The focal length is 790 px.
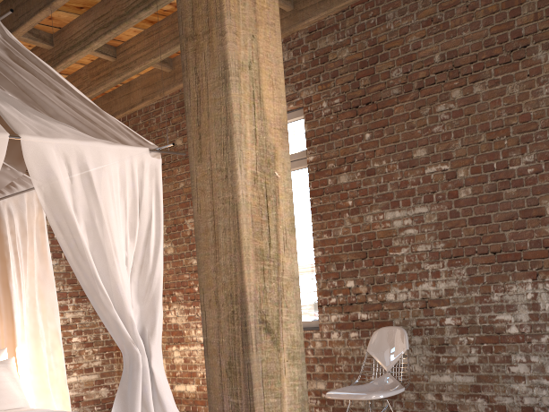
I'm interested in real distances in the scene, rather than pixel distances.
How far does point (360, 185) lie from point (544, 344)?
6.16 ft

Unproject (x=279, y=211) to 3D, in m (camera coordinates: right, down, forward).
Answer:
(0.02, 0.02, 3.10)

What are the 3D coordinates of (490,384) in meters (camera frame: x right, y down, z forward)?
(1.44, 1.18, 5.09)

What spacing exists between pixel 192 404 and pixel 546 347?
12.4 feet

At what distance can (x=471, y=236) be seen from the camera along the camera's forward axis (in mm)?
5259

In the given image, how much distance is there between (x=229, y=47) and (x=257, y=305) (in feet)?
3.13

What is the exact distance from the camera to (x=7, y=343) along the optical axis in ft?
21.0

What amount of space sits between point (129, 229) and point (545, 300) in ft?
8.48

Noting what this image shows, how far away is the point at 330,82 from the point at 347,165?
654 mm

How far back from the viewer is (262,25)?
3.17 meters

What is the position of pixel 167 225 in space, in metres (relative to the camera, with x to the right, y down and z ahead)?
(-1.02, 0.19, 7.76)

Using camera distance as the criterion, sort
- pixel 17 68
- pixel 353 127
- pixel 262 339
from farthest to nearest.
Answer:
pixel 353 127
pixel 17 68
pixel 262 339

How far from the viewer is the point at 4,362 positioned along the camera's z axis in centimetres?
613

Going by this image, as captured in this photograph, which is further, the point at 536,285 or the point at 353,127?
the point at 353,127

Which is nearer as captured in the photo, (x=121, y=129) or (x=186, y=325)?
(x=121, y=129)

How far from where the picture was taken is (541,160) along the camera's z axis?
492cm

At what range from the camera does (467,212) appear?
528 cm

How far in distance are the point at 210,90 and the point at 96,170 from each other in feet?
5.33

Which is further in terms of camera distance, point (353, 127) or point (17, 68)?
point (353, 127)

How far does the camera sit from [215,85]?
308 cm

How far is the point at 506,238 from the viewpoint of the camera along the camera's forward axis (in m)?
5.06

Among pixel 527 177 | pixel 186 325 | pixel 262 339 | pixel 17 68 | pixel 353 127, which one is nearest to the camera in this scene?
pixel 262 339

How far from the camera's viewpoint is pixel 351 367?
598 cm
